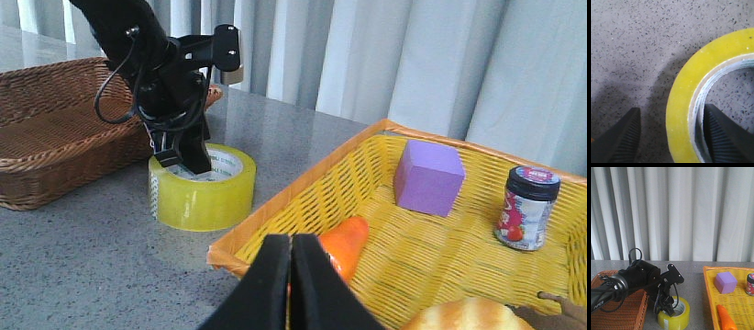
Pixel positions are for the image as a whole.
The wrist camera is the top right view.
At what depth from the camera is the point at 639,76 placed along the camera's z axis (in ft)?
0.508

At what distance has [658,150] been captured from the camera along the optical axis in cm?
14.6

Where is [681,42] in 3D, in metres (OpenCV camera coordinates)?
(0.008, -0.034, 0.144)

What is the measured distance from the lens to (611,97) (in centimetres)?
16.4

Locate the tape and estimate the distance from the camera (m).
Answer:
[684,102], 0.097 m

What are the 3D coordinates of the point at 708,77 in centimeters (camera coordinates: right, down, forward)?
(2.2, -0.2, 10.1)

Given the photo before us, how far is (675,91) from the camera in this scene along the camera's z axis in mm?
99

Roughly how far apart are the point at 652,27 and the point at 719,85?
0.263 feet

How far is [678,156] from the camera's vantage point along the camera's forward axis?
9.5 cm

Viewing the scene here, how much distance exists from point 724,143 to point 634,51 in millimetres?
116

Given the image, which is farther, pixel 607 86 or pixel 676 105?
pixel 607 86

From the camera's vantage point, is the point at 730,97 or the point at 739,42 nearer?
the point at 739,42

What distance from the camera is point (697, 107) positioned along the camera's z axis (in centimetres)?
10.0

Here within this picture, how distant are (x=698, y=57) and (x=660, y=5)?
3.18 inches

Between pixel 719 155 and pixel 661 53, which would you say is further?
pixel 661 53

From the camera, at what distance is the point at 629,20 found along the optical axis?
0.161 m

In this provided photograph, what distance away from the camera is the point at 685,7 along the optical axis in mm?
144

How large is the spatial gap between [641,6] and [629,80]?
0.231ft
